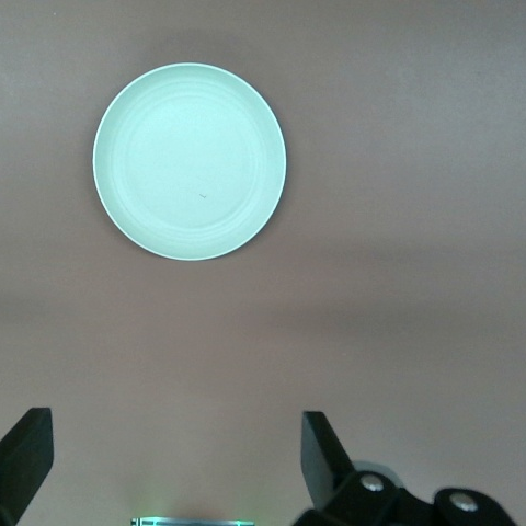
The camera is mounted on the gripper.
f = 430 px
[request] How big is the gap between the gripper tips and the green plate seen at [190, 153]?
[reply] Around 39.7 centimeters to the green plate seen at [190, 153].
